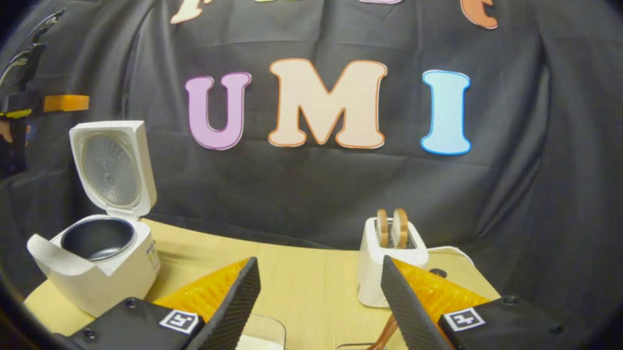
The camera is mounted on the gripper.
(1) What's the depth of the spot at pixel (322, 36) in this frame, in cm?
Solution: ~65.4 centimetres
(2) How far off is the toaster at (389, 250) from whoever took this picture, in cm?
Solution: ~41.4 centimetres
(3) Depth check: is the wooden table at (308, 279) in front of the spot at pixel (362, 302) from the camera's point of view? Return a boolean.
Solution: False
